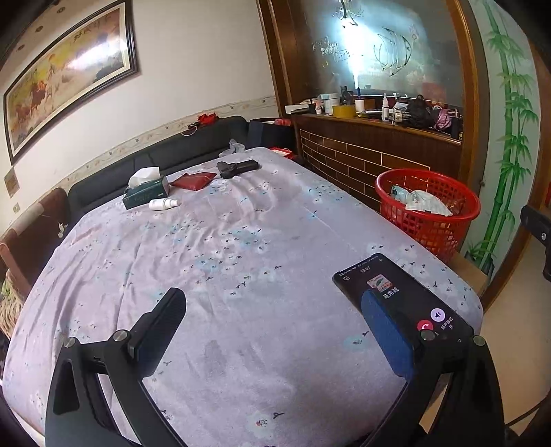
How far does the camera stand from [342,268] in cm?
24.4

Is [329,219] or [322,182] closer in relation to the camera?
[329,219]

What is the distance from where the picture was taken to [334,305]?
0.668 ft

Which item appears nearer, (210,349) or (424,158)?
(210,349)

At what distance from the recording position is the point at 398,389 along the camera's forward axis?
0.366ft

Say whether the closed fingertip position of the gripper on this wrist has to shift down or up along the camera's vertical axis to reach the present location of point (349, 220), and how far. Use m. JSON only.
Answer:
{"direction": "up", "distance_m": 0.048}

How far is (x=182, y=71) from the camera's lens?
4.267ft

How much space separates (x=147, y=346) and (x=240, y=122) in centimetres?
175.3

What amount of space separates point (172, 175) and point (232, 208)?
0.49 m

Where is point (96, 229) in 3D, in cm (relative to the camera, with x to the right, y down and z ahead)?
(-55.8, 0.1, 49.0)

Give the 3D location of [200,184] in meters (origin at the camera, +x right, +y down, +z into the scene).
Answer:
(-0.205, -0.124, 0.558)

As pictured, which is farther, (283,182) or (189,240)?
(283,182)

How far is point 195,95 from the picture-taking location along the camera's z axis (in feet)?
4.80

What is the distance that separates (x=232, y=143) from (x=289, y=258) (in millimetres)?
1408

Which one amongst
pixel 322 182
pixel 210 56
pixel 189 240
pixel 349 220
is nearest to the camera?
pixel 349 220

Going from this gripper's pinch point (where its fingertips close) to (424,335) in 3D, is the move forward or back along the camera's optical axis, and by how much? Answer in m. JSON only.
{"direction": "back", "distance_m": 0.072}

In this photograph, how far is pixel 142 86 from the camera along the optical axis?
1233mm

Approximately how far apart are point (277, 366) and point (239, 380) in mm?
37

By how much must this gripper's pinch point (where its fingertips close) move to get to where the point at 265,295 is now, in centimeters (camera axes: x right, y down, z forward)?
(-1.0, 4.1, 10.1)

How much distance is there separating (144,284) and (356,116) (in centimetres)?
93.7

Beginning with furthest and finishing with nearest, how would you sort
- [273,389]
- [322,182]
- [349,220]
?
[322,182], [349,220], [273,389]

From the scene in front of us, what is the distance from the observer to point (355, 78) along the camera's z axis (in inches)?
31.43

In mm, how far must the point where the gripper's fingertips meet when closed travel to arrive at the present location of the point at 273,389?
99

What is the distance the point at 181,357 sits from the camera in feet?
0.56

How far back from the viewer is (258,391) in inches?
5.47

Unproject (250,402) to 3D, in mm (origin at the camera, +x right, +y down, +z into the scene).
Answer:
(-20, 144, 130)

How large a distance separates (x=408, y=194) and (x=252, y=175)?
0.40m
